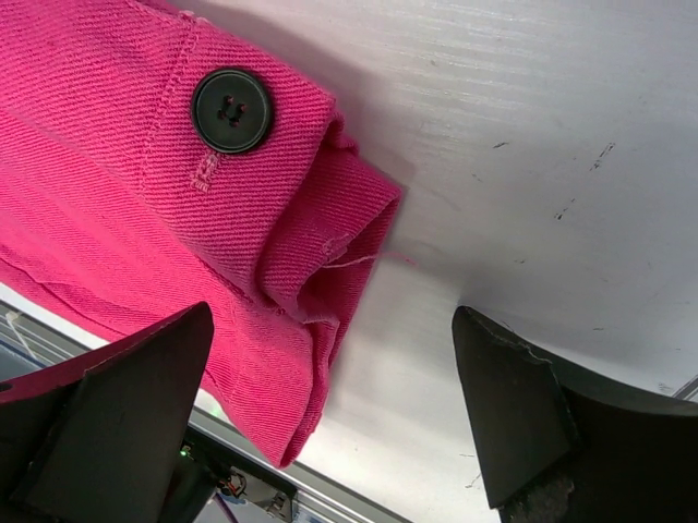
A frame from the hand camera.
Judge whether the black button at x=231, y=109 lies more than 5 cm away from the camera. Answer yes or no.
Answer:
Yes
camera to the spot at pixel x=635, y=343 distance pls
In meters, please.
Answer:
About 0.129 m
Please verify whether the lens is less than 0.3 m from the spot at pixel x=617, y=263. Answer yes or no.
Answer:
Yes
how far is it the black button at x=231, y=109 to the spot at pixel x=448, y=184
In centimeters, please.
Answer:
About 6.3 cm
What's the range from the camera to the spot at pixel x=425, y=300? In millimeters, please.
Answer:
About 156 mm
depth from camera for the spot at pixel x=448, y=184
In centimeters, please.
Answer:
About 12.4 cm
